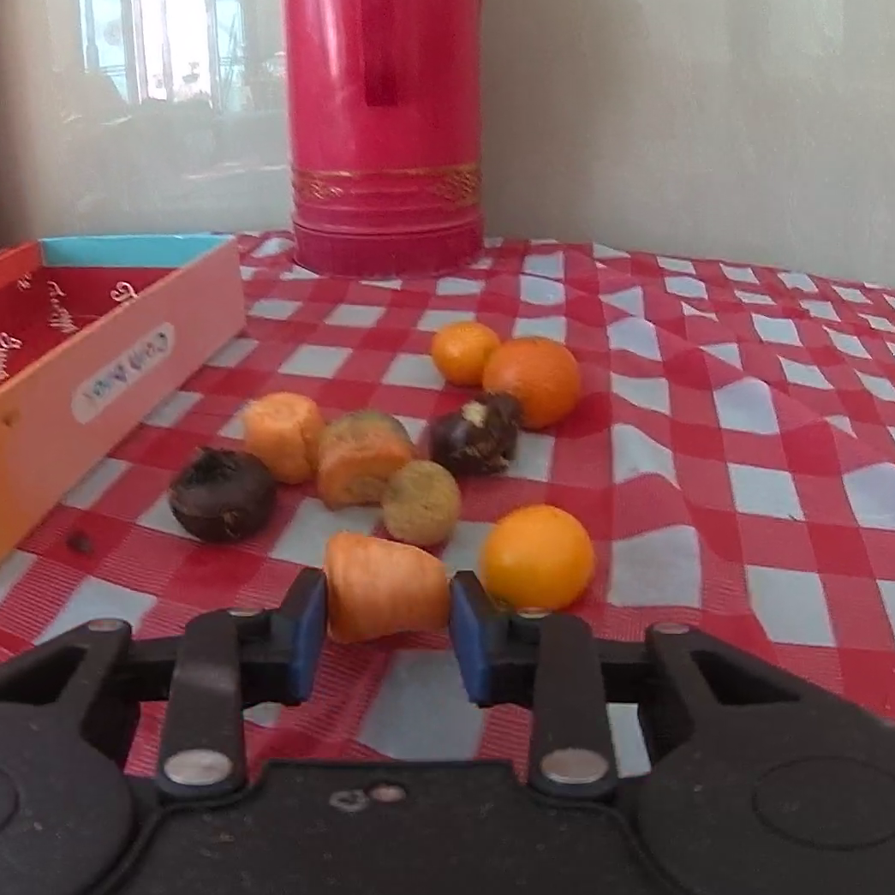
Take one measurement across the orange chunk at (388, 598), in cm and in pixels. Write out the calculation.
Actual size ≈ 2.2 cm
Opposite edges: (384, 538), (392, 636)
Apparent size = √((392 - 384)² + (636 - 538)²) = 98 px
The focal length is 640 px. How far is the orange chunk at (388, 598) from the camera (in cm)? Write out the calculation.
Depth = focal length · actual size / apparent size = 640 · 2.2 / 98 = 14.4 cm
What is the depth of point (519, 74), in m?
0.48
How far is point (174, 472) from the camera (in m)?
0.25
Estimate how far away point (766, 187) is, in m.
0.46
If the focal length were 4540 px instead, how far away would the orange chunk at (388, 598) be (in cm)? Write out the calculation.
Depth = focal length · actual size / apparent size = 4540 · 2.2 / 98 = 101.9 cm
